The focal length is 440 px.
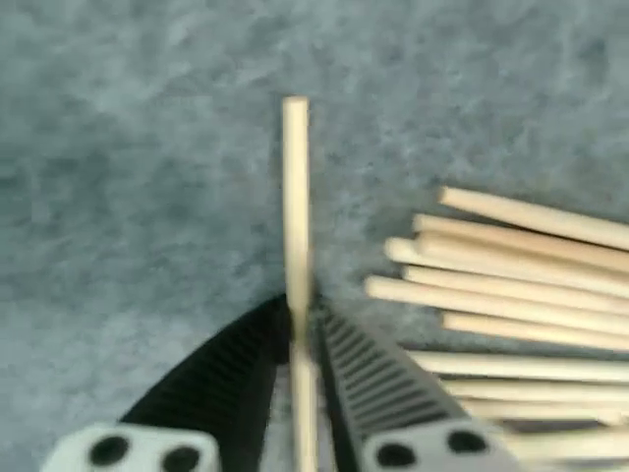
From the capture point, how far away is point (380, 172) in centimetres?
8.9

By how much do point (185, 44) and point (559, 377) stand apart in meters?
0.123

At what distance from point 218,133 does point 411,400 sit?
6.3cm

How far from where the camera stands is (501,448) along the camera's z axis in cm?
6.8

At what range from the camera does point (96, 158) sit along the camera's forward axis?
86 millimetres

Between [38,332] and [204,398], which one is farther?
[38,332]

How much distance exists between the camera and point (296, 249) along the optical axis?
9.6 centimetres

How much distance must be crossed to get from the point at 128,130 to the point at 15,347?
7.2 cm

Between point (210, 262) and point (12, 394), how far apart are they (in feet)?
0.256

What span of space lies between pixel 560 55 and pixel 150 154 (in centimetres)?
7.6

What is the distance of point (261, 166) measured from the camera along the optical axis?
8.8 centimetres

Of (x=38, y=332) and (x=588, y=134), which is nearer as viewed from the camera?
(x=588, y=134)

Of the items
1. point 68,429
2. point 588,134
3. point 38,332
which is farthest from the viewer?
point 68,429

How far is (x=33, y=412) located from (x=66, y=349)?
0.107ft

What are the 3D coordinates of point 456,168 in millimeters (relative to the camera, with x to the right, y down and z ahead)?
(28, -13, 88)

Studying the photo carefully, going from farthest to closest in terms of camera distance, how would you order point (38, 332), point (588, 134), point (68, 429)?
point (68, 429)
point (38, 332)
point (588, 134)

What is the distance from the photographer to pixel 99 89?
7.9 cm

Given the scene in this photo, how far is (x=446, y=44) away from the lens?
0.076 meters

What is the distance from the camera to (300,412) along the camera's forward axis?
129mm

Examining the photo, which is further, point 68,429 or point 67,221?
point 68,429

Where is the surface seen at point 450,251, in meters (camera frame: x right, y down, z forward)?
(0.029, 0.003, 0.093)

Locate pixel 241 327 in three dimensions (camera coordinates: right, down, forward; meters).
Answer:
(-0.018, 0.022, 0.107)

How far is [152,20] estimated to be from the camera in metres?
0.073
